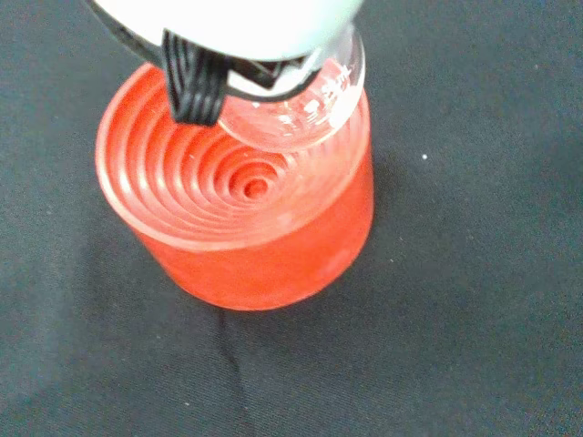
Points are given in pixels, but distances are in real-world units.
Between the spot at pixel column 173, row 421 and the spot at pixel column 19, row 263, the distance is 0.096 m.
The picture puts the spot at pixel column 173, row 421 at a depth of 0.184 m.
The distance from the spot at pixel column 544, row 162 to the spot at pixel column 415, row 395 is 0.102 m.
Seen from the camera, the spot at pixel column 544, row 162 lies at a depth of 0.212 m.
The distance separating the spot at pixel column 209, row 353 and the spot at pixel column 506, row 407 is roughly 0.097 m.
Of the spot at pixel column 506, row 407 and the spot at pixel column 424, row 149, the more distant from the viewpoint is the spot at pixel column 424, row 149.
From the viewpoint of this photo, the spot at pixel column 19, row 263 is 0.227 m away.
